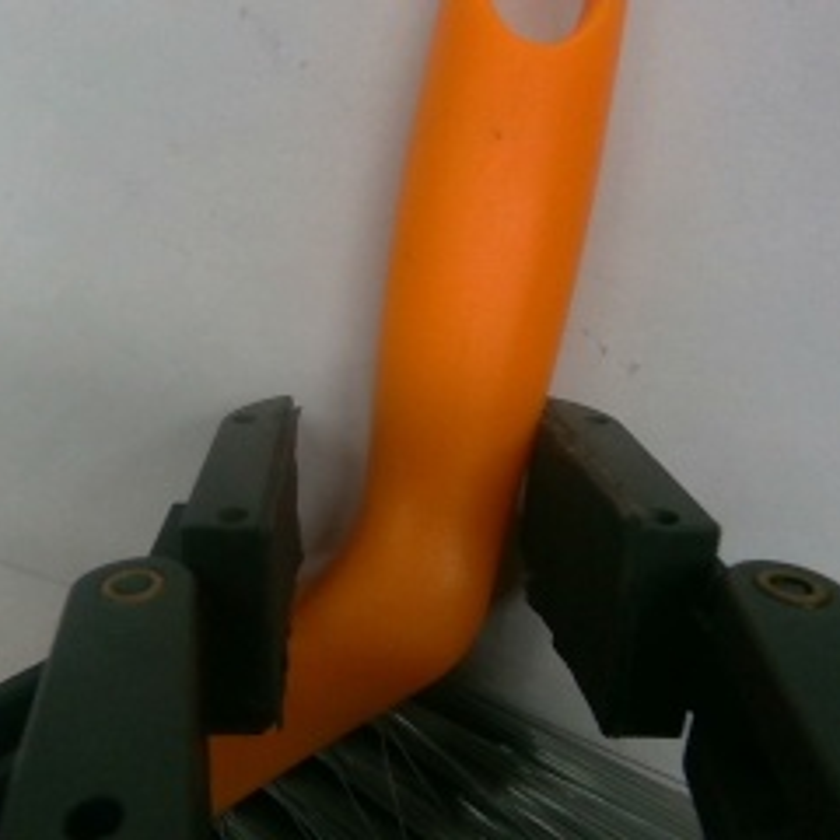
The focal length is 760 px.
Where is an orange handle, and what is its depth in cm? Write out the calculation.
Position in the image: (512, 106)
Edge pixels: (328, 743), (546, 48)
Size in the image = √((546 - 328)² + (743 - 48)²) = 728 px
Actual size ≈ 8.8 cm
Distance from the camera = focal length × actual size / size in the image = 760 × 8.8 / 728 = 9.2 cm
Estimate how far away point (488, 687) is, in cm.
11.0
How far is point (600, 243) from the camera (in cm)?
11.0
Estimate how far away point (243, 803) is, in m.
0.109
